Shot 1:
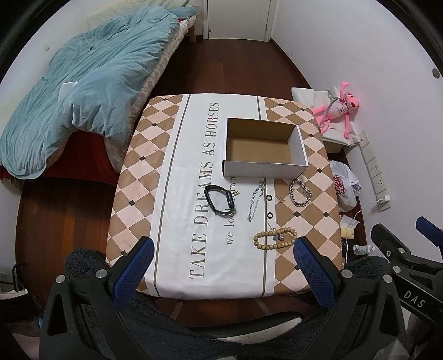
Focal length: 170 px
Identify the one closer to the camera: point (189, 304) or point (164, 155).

point (164, 155)

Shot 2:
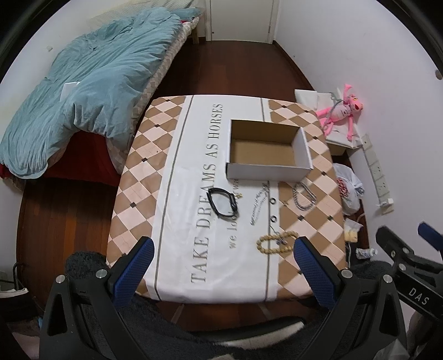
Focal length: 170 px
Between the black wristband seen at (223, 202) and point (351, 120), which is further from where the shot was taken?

point (351, 120)

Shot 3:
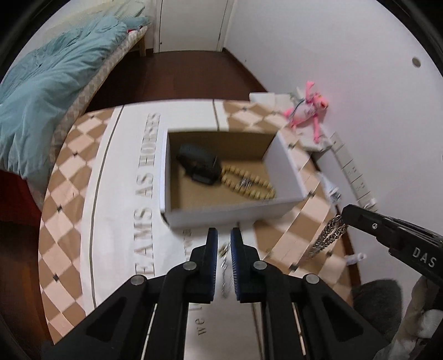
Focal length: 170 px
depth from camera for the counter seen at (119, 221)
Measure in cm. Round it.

21

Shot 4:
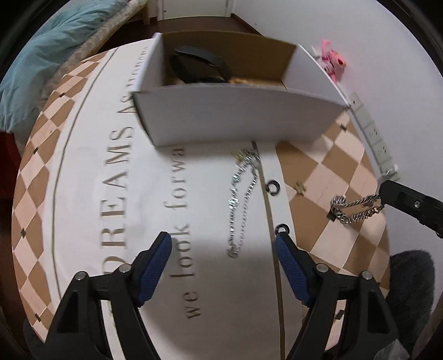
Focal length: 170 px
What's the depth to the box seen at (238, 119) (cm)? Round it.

13

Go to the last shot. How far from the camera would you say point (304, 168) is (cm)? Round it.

16

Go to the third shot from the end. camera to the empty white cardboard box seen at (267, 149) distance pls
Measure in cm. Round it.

41

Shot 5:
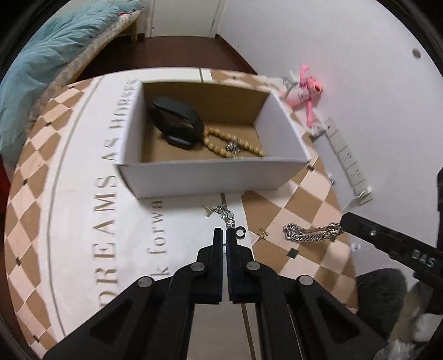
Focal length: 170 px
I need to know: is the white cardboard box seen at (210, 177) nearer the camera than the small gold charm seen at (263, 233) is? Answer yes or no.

Yes.

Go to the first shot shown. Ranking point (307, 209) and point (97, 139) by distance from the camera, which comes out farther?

point (97, 139)

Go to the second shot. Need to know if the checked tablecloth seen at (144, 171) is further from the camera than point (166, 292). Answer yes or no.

Yes.

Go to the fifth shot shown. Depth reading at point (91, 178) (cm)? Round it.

16

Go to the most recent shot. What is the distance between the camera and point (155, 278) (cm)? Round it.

14

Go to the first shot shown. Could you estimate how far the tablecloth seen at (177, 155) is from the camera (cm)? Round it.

41

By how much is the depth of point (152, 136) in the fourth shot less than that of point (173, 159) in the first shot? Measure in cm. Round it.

27

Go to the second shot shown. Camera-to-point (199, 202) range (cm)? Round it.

36

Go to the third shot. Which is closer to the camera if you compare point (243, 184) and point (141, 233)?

point (141, 233)

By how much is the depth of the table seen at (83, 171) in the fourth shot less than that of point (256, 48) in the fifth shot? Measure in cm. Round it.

90

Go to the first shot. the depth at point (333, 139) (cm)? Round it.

76

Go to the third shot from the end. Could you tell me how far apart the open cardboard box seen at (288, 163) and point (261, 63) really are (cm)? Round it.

142

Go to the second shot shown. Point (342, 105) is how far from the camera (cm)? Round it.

71

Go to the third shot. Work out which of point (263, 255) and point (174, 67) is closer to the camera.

point (263, 255)

